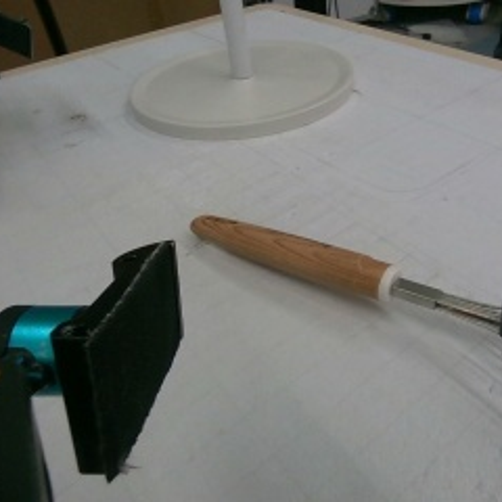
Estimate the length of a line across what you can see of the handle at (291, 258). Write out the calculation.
True size ≈ 1.8 cm
Edge pixels: (288, 273), (298, 237)
Size in the image = √((298 − 288)² + (273 − 237)²) = 37 px
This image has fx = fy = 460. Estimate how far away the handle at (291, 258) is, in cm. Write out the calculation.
Depth = focal length × true size / size in the image = 460 × 1.8 / 37 = 22.4 cm
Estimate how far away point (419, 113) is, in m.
0.366
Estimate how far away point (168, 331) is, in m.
0.094
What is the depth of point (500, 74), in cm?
41.6
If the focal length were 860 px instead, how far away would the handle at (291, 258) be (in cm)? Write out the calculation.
Depth = focal length × true size / size in the image = 860 × 1.8 / 37 = 41.8 cm
